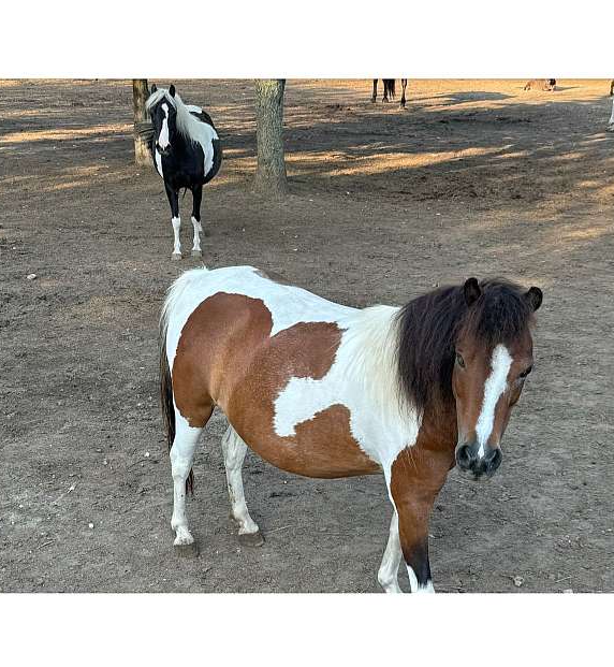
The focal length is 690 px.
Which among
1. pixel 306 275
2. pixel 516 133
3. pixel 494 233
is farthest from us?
pixel 516 133

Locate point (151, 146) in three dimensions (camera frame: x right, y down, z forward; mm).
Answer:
(-1992, -2399, 8896)

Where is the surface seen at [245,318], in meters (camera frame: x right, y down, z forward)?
(-0.31, -0.08, 3.48)

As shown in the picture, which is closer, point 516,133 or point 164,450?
point 164,450

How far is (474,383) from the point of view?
2461 millimetres

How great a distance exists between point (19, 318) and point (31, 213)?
13.5 ft

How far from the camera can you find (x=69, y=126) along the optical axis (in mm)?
16893

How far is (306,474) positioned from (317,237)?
6.52 metres

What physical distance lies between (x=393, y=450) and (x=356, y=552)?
110cm

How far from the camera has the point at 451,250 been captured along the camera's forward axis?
8.99m

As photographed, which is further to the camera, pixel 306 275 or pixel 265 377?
pixel 306 275

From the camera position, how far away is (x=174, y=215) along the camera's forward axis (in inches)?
348

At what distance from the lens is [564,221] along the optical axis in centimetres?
1023

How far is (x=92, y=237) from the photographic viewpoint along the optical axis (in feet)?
30.6

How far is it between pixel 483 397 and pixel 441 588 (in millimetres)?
1502

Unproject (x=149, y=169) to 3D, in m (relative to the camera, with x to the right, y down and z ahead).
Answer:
(-2.93, -3.06, 12.91)

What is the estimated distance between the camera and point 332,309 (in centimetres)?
341

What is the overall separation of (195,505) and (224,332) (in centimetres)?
133

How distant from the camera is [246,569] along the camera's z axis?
3.69m

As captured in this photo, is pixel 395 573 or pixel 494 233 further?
pixel 494 233

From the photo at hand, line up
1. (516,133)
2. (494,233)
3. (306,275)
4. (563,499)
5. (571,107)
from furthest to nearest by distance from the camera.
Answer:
1. (571,107)
2. (516,133)
3. (494,233)
4. (306,275)
5. (563,499)

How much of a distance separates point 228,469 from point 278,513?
0.44m

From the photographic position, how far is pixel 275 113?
36.5ft
